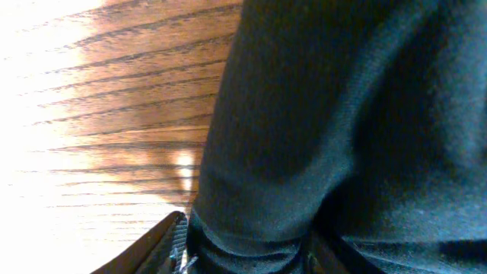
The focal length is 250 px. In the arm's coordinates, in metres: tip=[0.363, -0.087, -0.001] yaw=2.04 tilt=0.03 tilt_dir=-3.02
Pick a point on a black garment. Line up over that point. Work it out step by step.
Black garment: pixel (347, 143)
Spot straight below the gripper: (241, 225)
Offset right in the picture ≈ 0.035 m
Offset up in the picture ≈ 0.035 m
Picture right, in the arm's axes = (cos(yaw), sin(yaw)) = (cos(2.04), sin(2.04)) = (-0.452, 0.892)
Picture up, in the arm's axes = (-sin(yaw), cos(yaw)) = (-0.892, -0.452)
Move = offset right × picture right + offset up × picture up = 0.035 × (-0.452, 0.892) + 0.035 × (-0.892, -0.452) = (-0.047, 0.015) m
New position = tip + move = (0.363, -0.087) + (-0.047, 0.015) = (0.316, -0.072) m
Distance to move = √((-0.047)² + 0.015²) = 0.049 m
Lined up before moving (within 0.02 m)? 0.049 ≥ 0.02, so no
